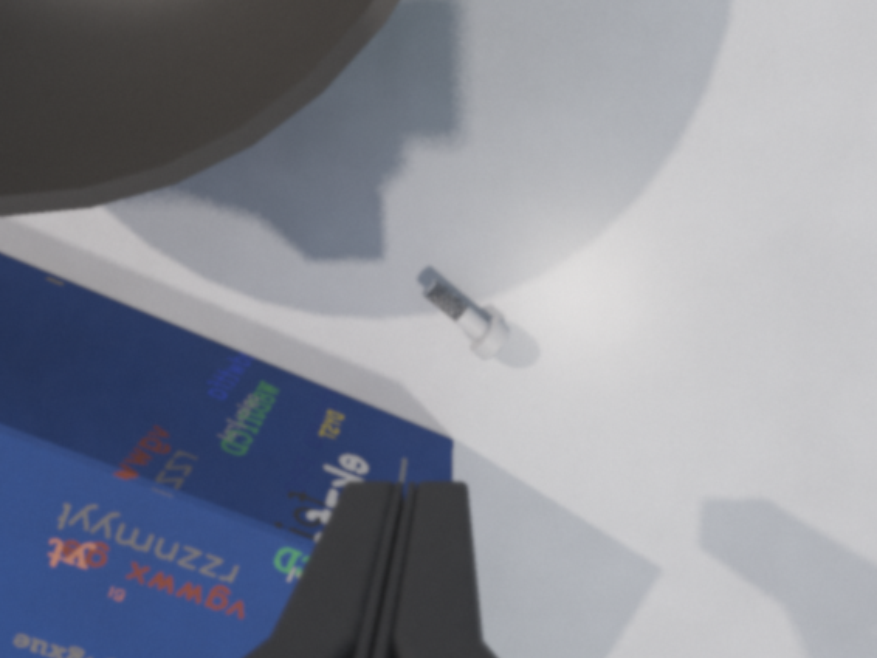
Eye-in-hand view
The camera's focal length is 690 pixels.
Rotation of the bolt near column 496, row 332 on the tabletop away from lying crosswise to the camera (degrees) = 41
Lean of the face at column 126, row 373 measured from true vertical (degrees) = 0
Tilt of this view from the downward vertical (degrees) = 21
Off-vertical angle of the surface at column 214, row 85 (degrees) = 33
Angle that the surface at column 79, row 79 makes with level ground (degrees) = 47
